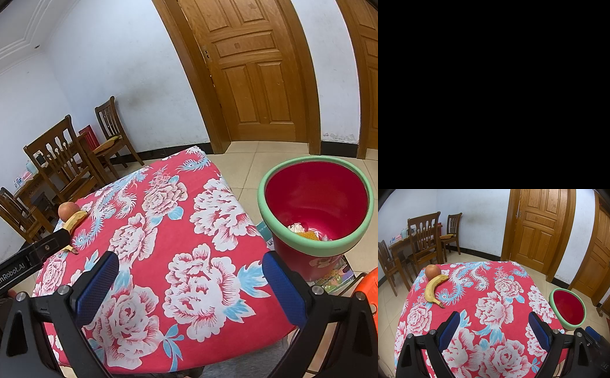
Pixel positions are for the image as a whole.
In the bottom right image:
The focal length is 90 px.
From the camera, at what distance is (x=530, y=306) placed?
0.294 meters

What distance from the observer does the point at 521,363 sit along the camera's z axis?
15.4 centimetres

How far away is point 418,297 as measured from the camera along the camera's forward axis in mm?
265

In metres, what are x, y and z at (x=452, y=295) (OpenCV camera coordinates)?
(-0.144, 0.040, 0.301)

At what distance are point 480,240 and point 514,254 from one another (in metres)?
0.696

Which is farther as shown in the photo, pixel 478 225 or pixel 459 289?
pixel 478 225

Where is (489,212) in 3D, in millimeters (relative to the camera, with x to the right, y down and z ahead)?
(-72, -1164, 1200)

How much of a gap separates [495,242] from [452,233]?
0.966 m

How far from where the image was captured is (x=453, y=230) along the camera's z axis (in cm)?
155.0

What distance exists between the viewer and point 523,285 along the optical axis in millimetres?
378

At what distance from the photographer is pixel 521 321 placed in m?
0.251

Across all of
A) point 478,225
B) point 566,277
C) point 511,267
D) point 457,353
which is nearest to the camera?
point 457,353

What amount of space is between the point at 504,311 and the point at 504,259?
55.59 inches

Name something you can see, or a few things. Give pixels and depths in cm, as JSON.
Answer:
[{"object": "yellow banana", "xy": [433, 289], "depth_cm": 28.4}, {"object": "red apple", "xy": [433, 272], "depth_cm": 31.8}, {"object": "red flowered cloth", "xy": [495, 292], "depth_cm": 33.3}]

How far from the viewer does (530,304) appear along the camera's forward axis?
30.2 centimetres

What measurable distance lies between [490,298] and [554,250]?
1512mm

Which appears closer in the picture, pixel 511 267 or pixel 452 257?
pixel 511 267

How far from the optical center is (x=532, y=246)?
1.435 m
